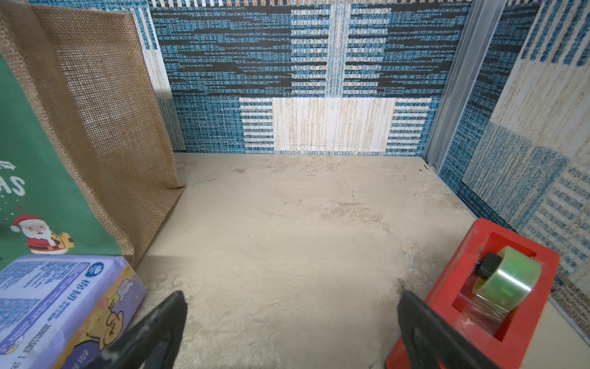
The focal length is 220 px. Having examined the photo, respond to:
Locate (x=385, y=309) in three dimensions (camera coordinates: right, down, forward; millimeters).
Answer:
(89, 115, 214)

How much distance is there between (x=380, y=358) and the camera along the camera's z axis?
18.1 centimetres

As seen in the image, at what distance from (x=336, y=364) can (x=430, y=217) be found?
0.762ft

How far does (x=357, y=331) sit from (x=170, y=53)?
1.699 ft

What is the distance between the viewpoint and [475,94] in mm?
383

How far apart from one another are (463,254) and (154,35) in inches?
21.99

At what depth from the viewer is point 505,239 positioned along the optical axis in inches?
7.64

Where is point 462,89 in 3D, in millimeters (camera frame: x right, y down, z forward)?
(306, -161, 397)

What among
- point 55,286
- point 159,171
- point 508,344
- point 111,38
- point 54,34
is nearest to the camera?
point 508,344

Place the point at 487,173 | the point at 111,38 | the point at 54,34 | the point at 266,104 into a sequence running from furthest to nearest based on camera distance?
the point at 266,104 > the point at 487,173 > the point at 111,38 > the point at 54,34

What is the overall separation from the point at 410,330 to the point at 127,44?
0.37m

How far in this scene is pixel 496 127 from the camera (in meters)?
0.34

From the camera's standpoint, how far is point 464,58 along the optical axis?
38.0cm

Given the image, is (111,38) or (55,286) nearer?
(55,286)

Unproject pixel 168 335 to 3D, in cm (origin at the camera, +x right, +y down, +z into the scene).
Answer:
(-4.9, 5.4, 8.3)

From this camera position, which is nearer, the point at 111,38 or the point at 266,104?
the point at 111,38

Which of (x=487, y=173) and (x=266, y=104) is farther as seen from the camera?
(x=266, y=104)

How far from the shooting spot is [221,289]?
0.23 meters

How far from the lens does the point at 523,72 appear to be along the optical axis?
0.30m

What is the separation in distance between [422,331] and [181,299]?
9.6 centimetres

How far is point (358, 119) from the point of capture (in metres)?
0.46

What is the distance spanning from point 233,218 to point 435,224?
28.5 cm

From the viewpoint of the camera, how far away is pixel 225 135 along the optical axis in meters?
0.49
